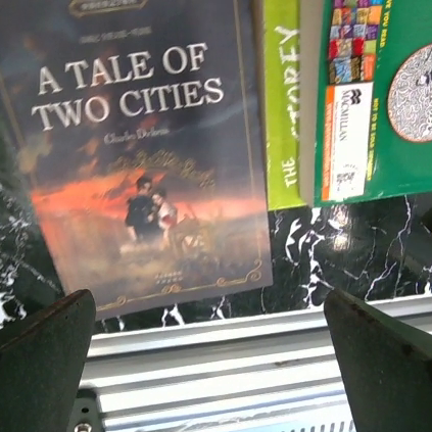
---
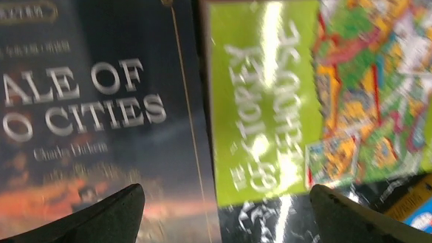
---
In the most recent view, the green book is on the right.
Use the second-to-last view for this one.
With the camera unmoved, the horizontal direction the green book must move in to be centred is left.
